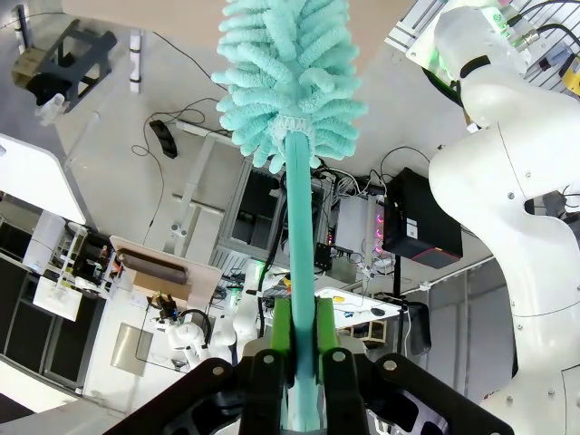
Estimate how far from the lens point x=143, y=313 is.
About 534 centimetres from the camera.

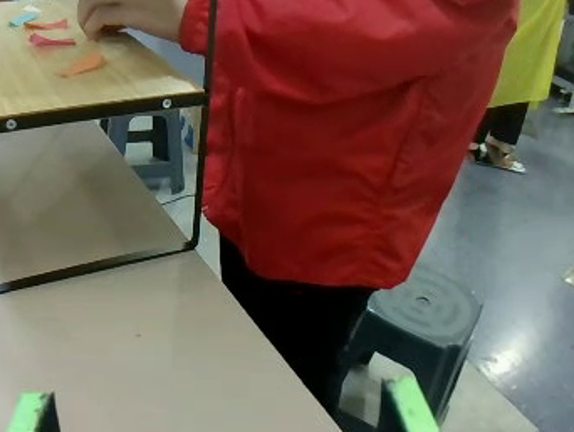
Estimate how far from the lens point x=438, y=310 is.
About 125 centimetres from the camera.

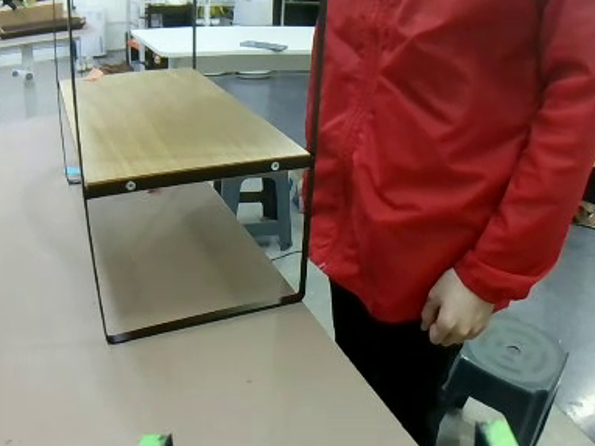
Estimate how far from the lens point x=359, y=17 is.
About 68 centimetres from the camera.

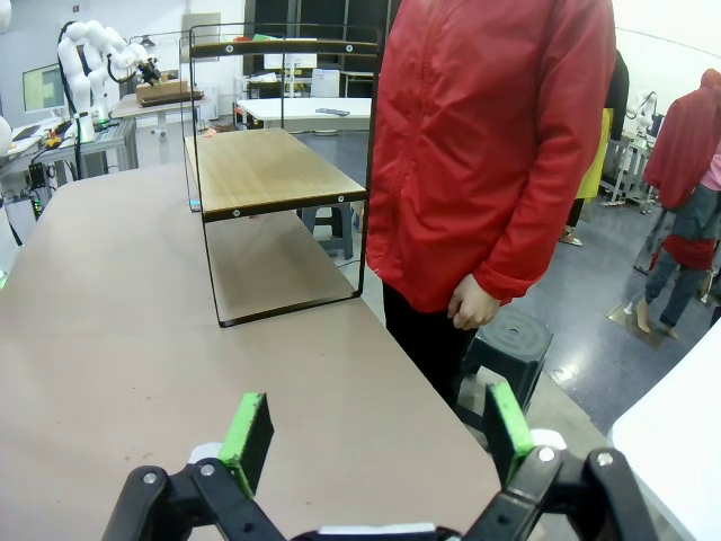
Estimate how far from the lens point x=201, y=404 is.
About 40 centimetres from the camera.

